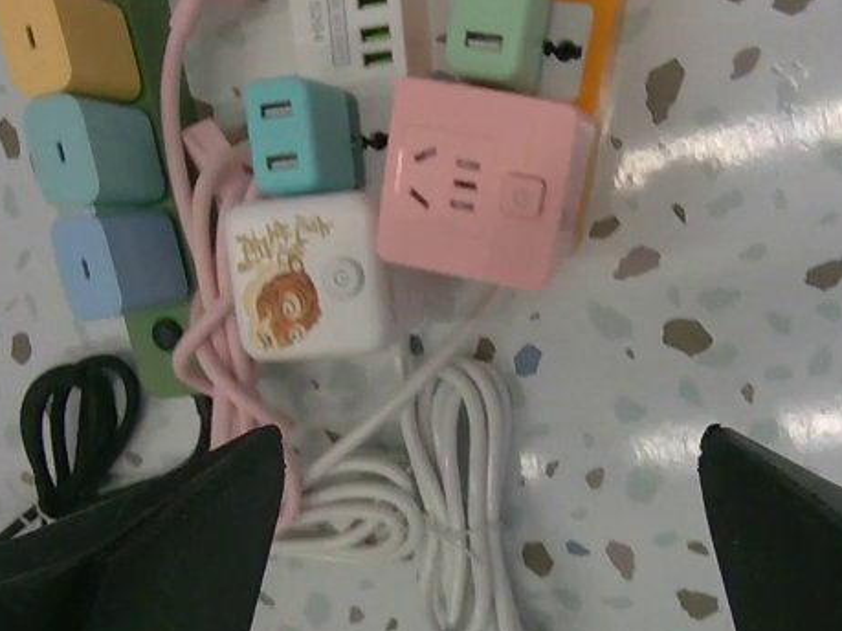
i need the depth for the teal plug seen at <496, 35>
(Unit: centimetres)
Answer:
22.8
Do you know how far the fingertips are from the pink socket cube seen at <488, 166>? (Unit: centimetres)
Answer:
10.7
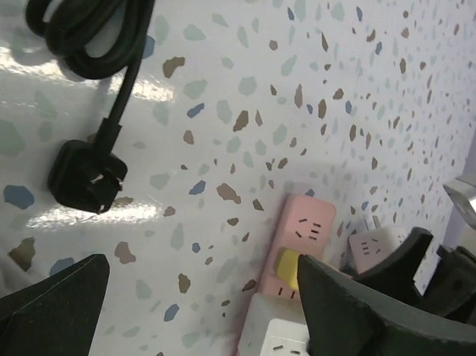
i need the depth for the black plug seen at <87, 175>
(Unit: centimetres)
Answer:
17.4
